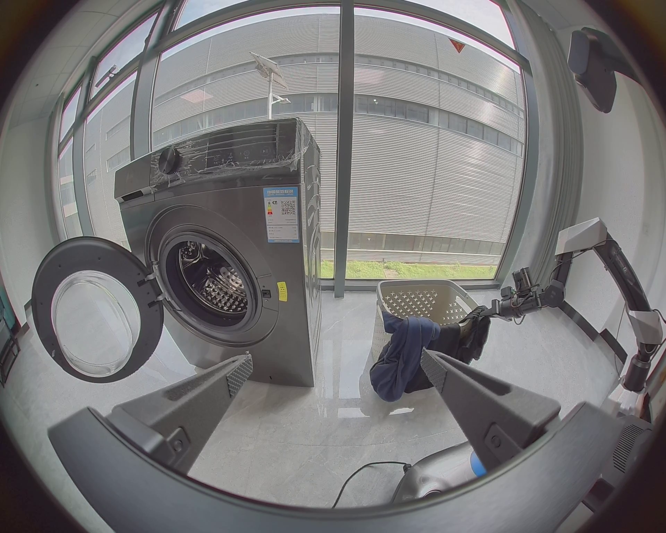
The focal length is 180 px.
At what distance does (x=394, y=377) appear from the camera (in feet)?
1.60

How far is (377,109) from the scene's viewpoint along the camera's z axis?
2.613 ft

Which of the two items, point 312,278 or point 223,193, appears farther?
point 312,278

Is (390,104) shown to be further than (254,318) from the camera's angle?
Yes

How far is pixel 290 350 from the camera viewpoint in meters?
0.51

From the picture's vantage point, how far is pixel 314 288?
56.5 centimetres

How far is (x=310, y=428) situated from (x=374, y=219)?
111.2 centimetres

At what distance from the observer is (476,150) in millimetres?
847

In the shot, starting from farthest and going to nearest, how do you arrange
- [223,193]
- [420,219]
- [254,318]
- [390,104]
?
[420,219]
[390,104]
[254,318]
[223,193]

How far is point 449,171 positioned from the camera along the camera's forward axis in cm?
93.6

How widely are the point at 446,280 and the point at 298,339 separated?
2.171ft

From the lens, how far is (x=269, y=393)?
0.59 m

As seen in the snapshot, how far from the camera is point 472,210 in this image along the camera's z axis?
104.9 centimetres

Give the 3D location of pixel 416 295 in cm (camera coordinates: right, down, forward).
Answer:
(37.0, 13.0, 74.4)

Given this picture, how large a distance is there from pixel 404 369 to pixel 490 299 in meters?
1.22

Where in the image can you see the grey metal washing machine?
(228, 263)

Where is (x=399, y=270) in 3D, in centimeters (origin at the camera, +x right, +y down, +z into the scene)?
(49.6, 3.2, 128.6)

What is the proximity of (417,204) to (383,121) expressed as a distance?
1.796 feet
